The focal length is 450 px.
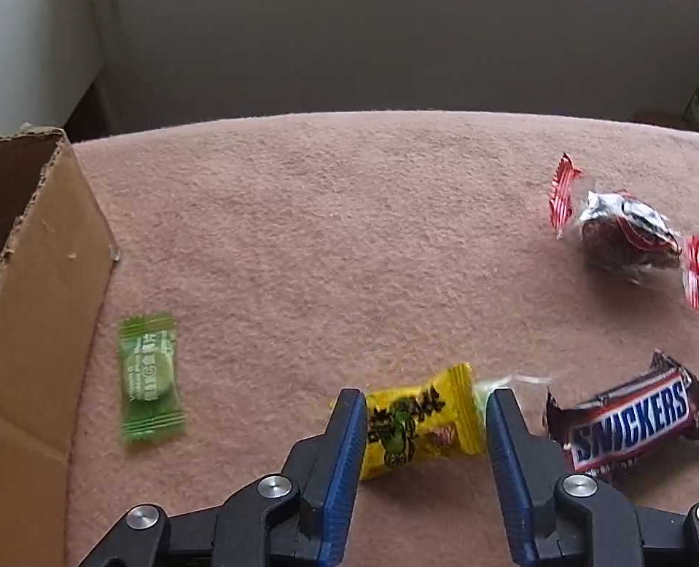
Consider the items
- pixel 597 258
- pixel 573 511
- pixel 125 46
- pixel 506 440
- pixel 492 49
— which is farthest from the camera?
pixel 492 49

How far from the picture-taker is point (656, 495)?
0.387 ft

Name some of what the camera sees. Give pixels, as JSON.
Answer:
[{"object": "cardboard box", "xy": [28, 327]}]

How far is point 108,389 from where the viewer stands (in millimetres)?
146

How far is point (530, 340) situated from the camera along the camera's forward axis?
15.7cm

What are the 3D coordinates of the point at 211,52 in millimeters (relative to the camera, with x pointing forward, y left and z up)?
(581, 216, 337)

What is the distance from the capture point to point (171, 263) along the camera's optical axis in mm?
178

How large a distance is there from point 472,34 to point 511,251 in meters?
0.556

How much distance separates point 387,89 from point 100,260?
0.600 meters

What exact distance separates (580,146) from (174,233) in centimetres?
22.0

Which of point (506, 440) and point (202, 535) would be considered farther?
point (506, 440)

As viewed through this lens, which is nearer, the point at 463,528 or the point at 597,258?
the point at 463,528

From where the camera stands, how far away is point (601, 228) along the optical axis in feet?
0.530

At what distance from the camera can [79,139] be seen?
60.2 centimetres

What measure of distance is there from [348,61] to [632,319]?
58.7 centimetres

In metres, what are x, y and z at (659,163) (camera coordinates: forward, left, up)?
(0.222, -0.188, 0.077)

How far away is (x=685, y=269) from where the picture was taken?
6.30 inches

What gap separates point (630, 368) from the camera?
148mm
